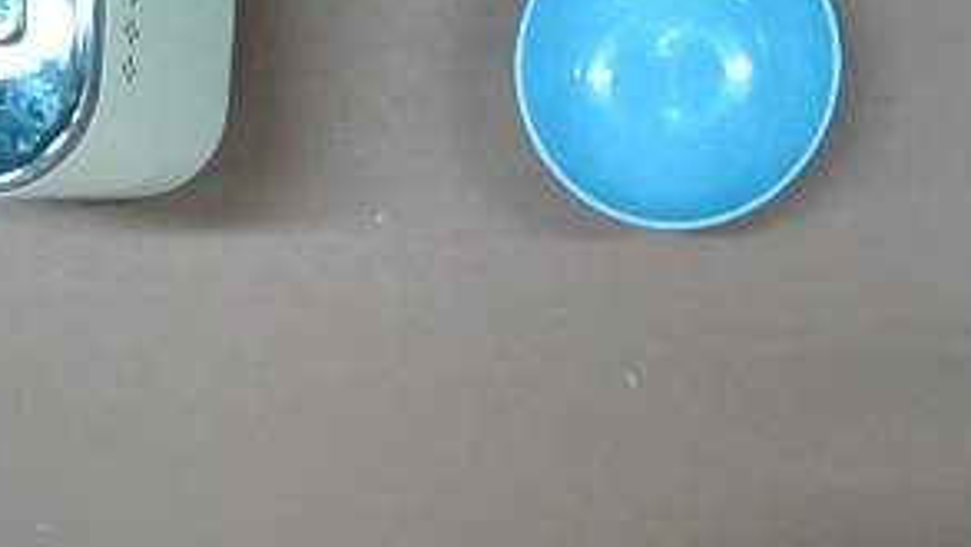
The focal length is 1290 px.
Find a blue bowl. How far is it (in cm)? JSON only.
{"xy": [677, 38], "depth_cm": 55.9}
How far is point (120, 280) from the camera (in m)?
0.60
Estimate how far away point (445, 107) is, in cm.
58.9
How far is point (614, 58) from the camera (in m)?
0.56
